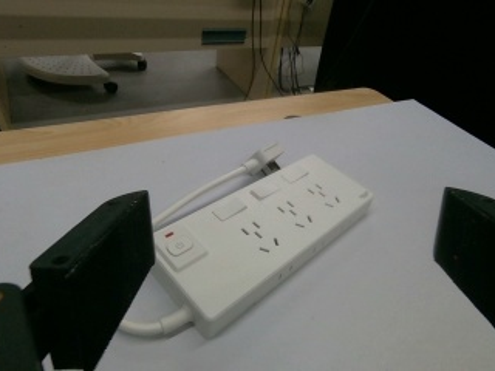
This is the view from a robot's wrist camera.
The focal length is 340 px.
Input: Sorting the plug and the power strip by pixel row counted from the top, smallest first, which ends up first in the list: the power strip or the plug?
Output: the plug
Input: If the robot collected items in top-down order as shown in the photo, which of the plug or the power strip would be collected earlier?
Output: the plug
